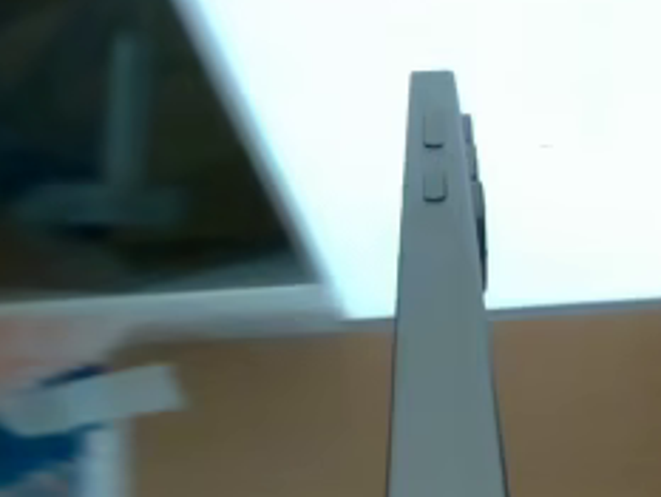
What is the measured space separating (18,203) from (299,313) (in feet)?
1.104

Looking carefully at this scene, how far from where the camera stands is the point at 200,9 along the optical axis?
19.22 inches

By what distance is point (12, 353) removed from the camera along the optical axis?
102.2 cm

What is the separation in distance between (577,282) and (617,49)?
0.400 meters

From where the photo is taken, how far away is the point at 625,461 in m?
0.867

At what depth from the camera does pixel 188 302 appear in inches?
39.70

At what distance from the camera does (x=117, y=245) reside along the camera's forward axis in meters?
1.047

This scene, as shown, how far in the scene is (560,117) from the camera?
59.1cm

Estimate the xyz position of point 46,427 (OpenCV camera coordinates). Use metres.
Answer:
(-0.294, 0.189, 0.985)

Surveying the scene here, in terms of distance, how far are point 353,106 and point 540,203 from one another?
0.683 feet

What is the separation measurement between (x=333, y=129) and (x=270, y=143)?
0.153 ft

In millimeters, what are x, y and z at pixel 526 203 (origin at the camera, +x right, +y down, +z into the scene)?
(154, -35, 715)

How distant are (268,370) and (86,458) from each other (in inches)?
8.17

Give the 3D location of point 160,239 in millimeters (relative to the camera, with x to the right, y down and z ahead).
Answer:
(-183, -7, 1041)

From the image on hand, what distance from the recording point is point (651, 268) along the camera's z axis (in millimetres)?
850

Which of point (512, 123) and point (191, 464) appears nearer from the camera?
point (512, 123)

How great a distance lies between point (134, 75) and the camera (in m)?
1.036

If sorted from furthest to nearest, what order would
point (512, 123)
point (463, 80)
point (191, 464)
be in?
point (191, 464), point (512, 123), point (463, 80)

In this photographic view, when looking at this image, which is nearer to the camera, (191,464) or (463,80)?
(463,80)

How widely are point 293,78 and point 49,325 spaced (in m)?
0.584

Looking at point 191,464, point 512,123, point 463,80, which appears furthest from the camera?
point 191,464

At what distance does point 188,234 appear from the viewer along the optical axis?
1037 mm
